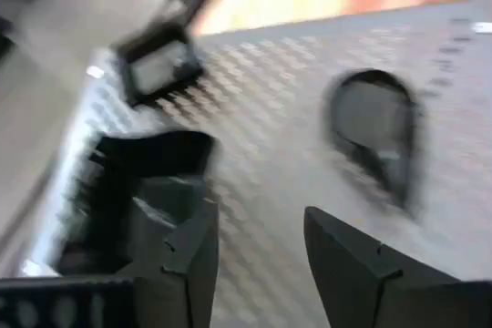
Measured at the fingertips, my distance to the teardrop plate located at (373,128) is 9.7 centimetres.
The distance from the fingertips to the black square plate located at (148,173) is 12.2 centimetres.
